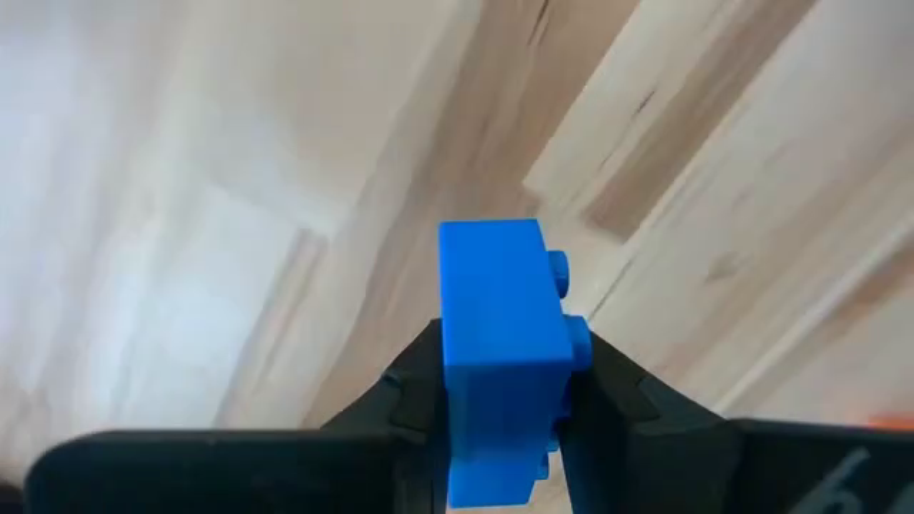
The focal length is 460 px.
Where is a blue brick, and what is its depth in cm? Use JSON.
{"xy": [499, 343], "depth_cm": 7.4}
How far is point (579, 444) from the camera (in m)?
0.08
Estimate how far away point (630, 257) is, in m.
0.17
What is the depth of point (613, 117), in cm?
14.5
